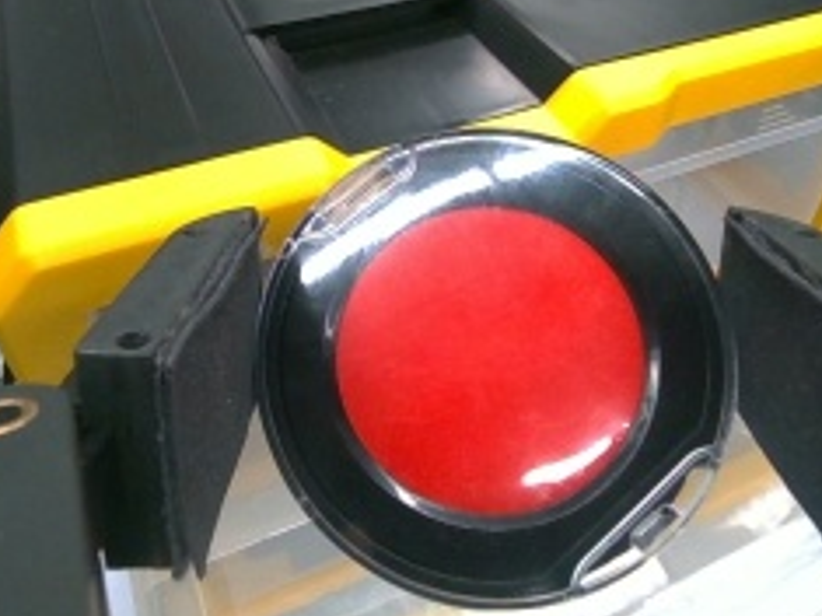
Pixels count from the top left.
How wide must the gripper open to fit around the round red-centred disc @ (487, 330)?
3.4cm

I want to know how far the round red-centred disc @ (487, 330) is from the camera.
8.4cm

